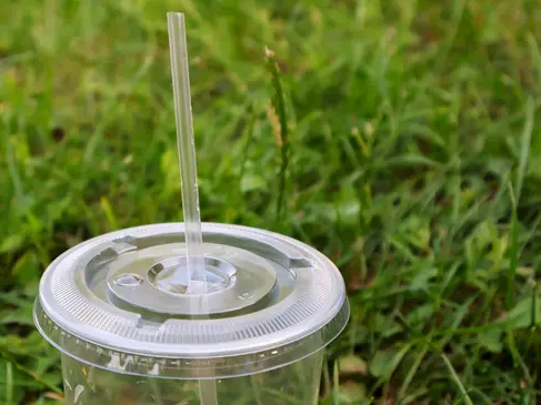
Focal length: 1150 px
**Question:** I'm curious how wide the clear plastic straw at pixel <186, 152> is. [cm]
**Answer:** Approx. 0.5 cm.

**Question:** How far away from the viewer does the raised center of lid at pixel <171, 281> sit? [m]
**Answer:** Approx. 0.377 m.

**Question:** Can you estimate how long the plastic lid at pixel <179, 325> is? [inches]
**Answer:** Approx. 3.7 in.

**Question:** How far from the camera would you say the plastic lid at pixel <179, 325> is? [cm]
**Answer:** Approx. 33.7 cm.

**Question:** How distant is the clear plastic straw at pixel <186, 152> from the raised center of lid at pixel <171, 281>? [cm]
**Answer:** Approx. 4.3 cm.

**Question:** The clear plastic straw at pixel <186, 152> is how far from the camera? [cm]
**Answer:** Approx. 37.9 cm.

